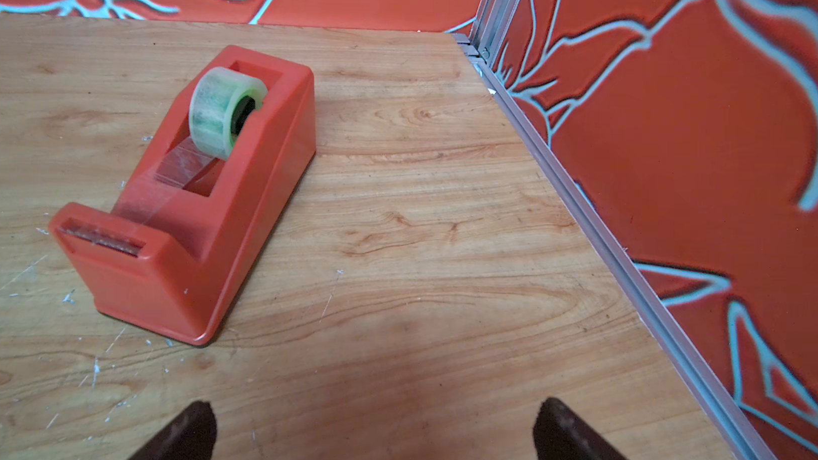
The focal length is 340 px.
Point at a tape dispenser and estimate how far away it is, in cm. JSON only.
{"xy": [186, 204], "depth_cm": 15.4}
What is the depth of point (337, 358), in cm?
17.3
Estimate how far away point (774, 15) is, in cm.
21.0
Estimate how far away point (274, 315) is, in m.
0.182
